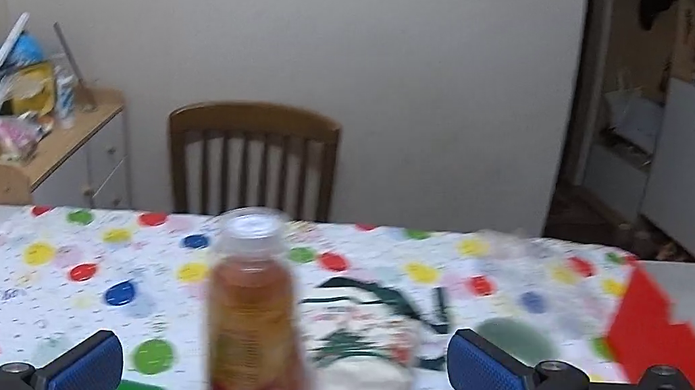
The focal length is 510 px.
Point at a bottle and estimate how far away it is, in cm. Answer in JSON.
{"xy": [254, 359], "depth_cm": 33.4}
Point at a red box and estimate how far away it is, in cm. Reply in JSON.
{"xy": [671, 311], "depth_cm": 38.2}
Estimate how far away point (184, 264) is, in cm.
62.2
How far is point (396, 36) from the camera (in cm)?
125.1
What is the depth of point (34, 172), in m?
0.81
